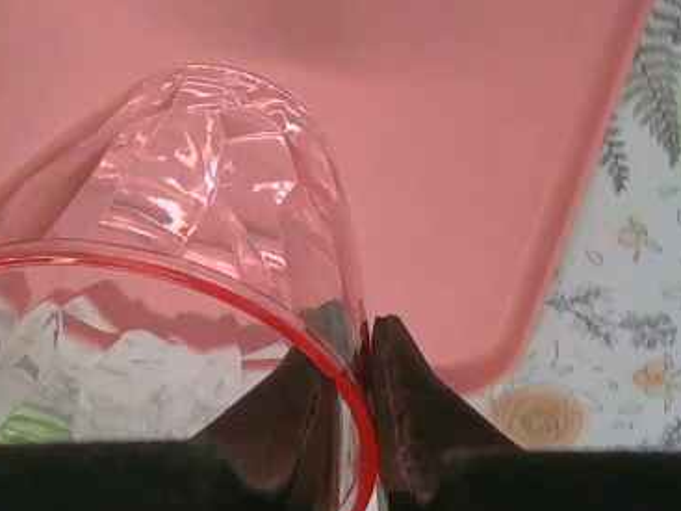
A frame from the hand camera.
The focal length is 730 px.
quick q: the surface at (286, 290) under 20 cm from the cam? yes
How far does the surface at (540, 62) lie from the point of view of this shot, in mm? Around 232 mm.
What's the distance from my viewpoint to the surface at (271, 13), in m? Approximately 0.234 m.
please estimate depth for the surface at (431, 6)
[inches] I'd estimate 9.0 in.
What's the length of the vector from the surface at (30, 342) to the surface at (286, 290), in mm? Just about 60 mm.
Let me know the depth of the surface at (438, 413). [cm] Approximately 9.1 cm.
